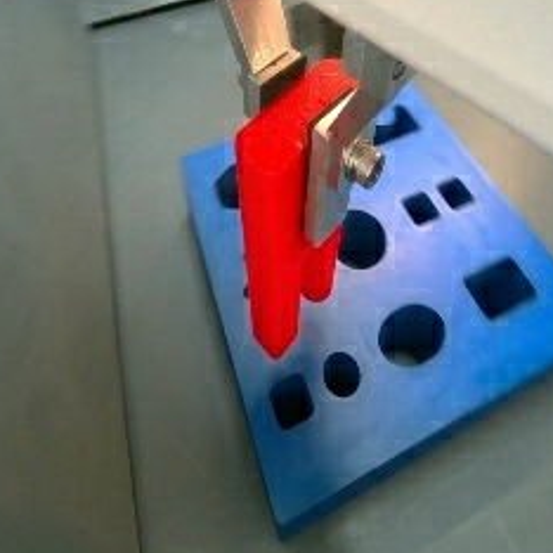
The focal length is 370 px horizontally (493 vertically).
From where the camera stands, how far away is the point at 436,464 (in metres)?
0.248

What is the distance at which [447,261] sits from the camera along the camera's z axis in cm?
26.2

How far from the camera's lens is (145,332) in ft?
0.975

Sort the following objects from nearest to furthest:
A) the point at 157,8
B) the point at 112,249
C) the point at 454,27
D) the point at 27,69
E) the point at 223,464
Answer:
the point at 454,27
the point at 223,464
the point at 112,249
the point at 27,69
the point at 157,8

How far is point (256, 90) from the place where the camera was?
0.127 metres

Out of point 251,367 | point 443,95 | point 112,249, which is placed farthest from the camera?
point 443,95

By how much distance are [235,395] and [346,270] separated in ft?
0.346

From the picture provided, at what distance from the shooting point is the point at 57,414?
0.732ft

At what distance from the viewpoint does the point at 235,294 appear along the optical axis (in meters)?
0.252

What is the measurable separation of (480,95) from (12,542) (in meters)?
0.232

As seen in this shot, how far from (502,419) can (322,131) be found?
236 mm

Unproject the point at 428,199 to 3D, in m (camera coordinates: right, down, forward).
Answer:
(0.120, -0.045, 0.291)

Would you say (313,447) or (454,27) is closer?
(454,27)

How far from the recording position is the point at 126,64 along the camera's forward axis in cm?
47.0

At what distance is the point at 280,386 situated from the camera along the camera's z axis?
22.9 centimetres

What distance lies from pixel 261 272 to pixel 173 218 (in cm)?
22.6

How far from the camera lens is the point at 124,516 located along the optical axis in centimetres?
22.4

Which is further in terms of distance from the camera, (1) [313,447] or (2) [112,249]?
(2) [112,249]

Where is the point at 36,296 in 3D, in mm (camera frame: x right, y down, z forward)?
(-165, 10, 251)

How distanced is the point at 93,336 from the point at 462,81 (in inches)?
10.68

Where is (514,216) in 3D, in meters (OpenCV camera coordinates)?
(0.180, -0.034, 0.280)

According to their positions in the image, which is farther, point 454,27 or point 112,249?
point 112,249

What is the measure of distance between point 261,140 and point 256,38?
0.026 meters
